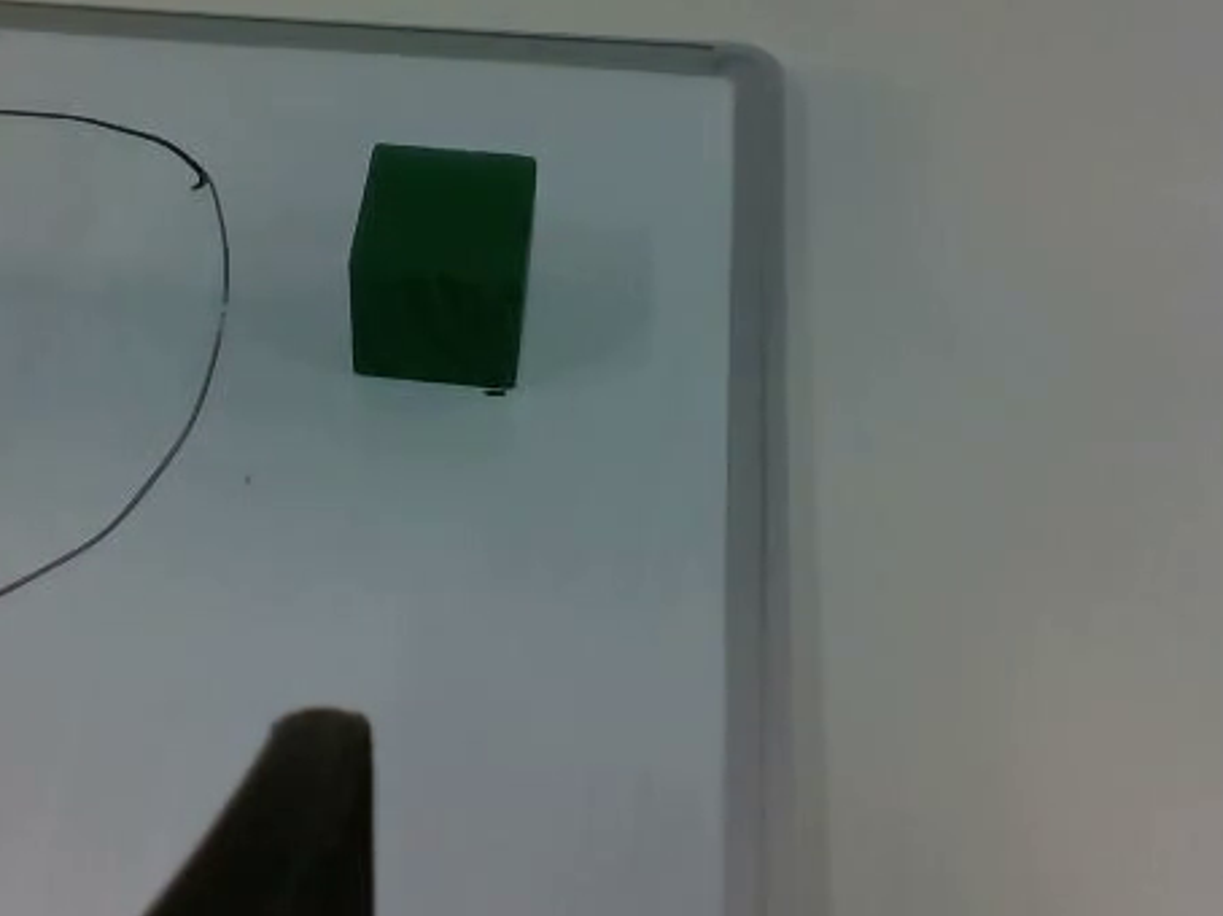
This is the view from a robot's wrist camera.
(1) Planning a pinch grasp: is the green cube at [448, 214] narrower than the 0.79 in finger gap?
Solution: No
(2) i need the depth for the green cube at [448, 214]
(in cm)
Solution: 46.0 cm
